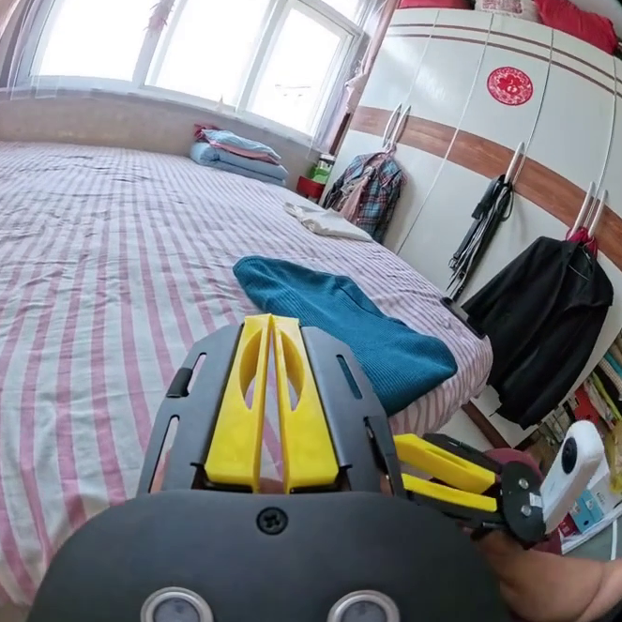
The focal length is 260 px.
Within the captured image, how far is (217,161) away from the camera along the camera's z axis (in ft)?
5.180

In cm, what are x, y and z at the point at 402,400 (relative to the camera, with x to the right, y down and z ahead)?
(12.3, 11.5, 33.0)

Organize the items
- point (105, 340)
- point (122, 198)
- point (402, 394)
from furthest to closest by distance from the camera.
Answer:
point (122, 198) → point (402, 394) → point (105, 340)

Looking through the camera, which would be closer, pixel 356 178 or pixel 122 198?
pixel 122 198

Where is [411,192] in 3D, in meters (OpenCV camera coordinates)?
(0.825, -0.927, 1.935)

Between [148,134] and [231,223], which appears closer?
[231,223]

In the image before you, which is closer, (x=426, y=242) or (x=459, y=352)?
(x=459, y=352)

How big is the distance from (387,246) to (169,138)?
202.5 cm

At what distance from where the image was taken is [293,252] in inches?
30.01

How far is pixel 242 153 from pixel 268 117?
112.9 centimetres

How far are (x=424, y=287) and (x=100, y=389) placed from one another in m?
1.060

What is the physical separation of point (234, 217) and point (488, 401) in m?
1.880

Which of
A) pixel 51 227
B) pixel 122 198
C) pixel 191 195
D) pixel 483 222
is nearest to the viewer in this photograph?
pixel 51 227

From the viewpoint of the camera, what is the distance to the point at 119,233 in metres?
0.466

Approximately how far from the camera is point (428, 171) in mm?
1806

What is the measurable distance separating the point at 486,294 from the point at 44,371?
6.130 feet

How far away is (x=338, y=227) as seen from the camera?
1217 millimetres

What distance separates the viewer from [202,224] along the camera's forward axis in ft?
2.232

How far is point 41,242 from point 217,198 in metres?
0.755

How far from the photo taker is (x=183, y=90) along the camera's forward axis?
1627mm

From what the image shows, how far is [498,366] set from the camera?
1.351 meters

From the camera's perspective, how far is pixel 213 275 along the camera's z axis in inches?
18.65

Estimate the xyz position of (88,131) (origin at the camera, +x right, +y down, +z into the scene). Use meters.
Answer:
(-1.586, -1.387, 1.219)
